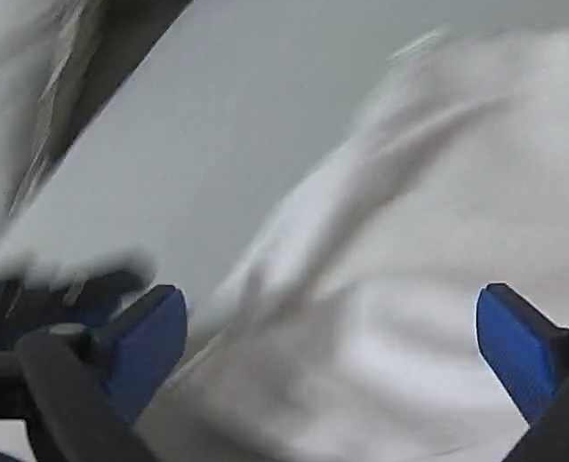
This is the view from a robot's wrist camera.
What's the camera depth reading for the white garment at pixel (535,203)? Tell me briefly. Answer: 0.281 m.
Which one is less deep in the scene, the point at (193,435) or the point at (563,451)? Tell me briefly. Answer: Looks like the point at (563,451).
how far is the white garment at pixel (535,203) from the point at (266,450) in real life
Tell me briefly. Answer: About 0.161 m, straight-line.
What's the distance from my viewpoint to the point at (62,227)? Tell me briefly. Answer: About 0.529 m.
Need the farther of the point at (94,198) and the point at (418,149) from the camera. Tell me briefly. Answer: The point at (94,198) sits farther back.
